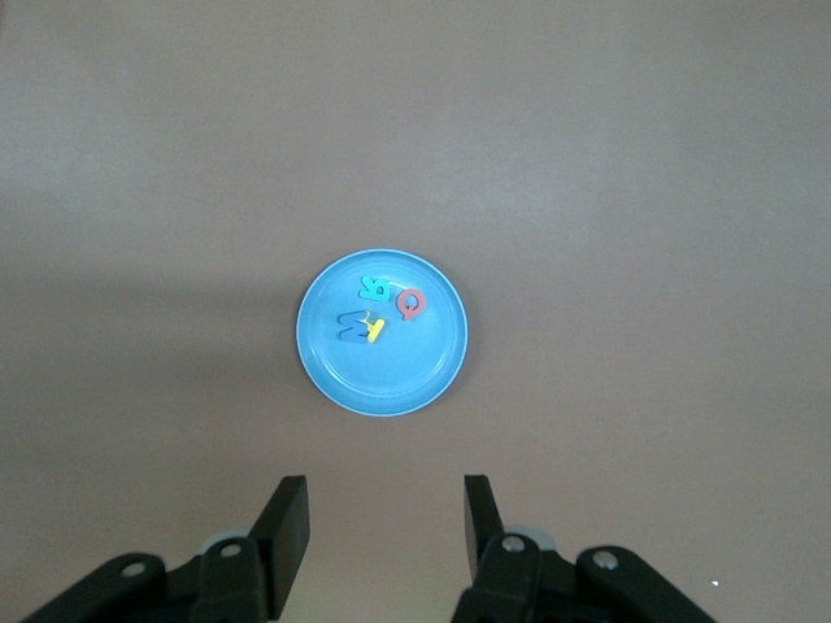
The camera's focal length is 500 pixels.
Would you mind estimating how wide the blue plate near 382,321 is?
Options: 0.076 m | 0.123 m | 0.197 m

0.197 m

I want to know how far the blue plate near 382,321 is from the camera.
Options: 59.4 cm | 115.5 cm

59.4 cm

